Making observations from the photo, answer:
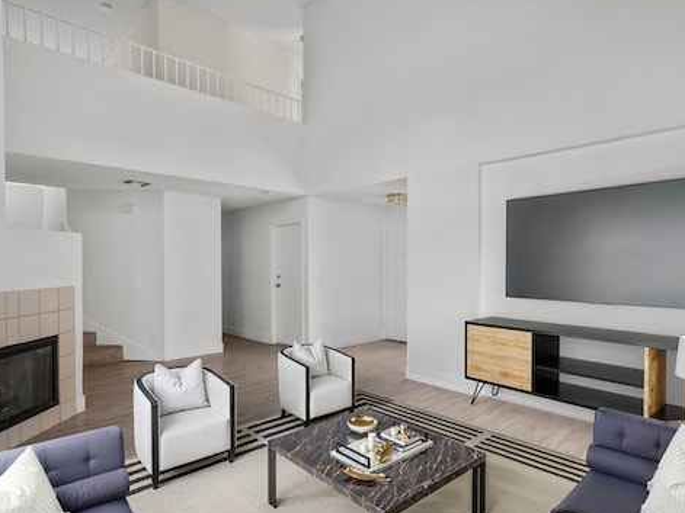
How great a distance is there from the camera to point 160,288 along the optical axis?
6.09 metres

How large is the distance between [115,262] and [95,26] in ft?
12.4

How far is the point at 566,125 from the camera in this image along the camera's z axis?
3.78 meters

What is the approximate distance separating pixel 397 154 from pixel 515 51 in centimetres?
166

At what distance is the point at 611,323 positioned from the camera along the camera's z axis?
3584 millimetres

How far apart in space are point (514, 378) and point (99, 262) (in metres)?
5.67

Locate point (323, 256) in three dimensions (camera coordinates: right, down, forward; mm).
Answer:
(-280, 10, 6701)

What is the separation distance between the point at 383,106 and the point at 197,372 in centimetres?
386

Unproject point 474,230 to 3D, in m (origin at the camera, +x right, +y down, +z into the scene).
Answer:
(1.42, -0.27, 4.53)

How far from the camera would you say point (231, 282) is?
8.21 meters

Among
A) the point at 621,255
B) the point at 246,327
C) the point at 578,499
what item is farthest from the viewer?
the point at 246,327

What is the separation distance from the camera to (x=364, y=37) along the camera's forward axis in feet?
18.7

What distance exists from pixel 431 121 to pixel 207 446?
3942 mm

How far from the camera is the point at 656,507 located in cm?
154

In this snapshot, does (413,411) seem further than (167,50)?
No

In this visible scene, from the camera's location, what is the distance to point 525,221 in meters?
4.10

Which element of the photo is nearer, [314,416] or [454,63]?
[314,416]

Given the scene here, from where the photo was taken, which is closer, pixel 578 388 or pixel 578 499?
pixel 578 499

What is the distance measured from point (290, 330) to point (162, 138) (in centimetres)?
346

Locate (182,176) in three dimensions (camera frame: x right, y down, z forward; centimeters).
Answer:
(-188, -93, 520)

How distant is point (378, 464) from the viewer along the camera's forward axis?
218cm

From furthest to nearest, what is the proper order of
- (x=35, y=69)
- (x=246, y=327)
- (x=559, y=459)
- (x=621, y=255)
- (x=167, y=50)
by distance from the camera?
(x=246, y=327) → (x=167, y=50) → (x=35, y=69) → (x=621, y=255) → (x=559, y=459)

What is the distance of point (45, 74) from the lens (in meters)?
4.26
